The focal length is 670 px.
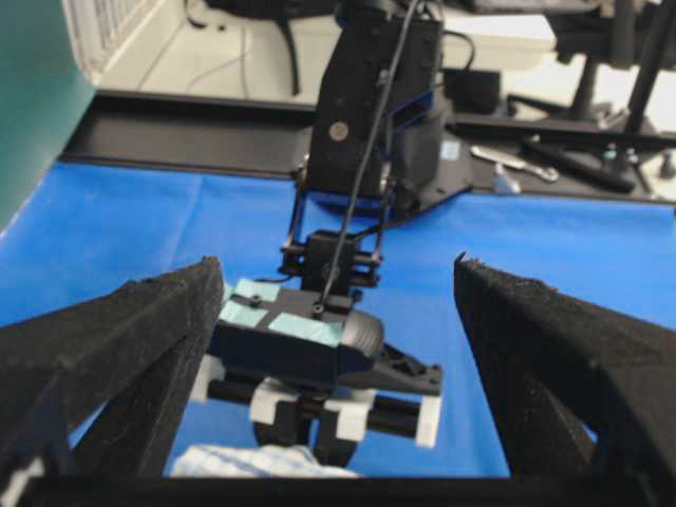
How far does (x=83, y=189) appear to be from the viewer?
2.443ft

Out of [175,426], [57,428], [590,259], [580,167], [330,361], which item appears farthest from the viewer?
[580,167]

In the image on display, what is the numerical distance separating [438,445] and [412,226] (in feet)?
0.91

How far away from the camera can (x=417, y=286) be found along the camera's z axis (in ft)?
2.06

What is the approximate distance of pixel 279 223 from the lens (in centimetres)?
70.6

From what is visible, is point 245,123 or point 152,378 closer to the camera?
point 152,378

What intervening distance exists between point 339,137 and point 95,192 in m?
0.44

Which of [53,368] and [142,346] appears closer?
[53,368]

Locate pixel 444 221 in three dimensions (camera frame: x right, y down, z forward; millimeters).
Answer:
(127, -30, 721)

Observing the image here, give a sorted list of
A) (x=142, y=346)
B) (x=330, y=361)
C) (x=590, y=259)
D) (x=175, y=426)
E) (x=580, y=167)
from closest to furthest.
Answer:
(x=142, y=346), (x=175, y=426), (x=330, y=361), (x=590, y=259), (x=580, y=167)

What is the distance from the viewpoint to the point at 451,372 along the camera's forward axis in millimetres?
545

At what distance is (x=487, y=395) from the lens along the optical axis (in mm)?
142

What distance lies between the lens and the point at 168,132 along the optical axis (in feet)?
2.87

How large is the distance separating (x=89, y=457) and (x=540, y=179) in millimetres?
761

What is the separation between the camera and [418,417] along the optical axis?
354mm

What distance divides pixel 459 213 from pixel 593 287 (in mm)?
163

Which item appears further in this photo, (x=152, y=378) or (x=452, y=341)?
(x=452, y=341)

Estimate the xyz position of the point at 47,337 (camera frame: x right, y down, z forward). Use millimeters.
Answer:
(-44, 14, 105)

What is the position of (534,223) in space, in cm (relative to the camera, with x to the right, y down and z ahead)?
(22.5, -2.8, 72.4)

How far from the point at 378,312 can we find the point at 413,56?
0.28 m

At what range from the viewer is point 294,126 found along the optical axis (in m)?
0.91

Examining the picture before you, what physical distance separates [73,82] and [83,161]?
139 millimetres

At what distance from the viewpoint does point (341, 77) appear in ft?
1.26
